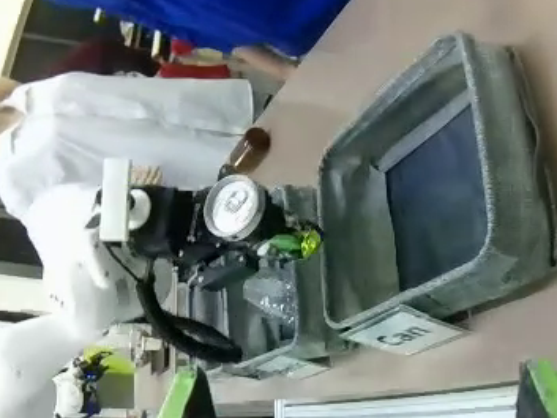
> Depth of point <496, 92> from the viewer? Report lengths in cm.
~42.9 cm.
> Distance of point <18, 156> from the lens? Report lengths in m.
~1.369 m.
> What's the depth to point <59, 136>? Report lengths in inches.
~54.3 in.
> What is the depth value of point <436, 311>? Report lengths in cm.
~48.9 cm.
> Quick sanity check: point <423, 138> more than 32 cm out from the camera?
Yes.
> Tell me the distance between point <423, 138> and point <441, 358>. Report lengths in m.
~0.237 m.
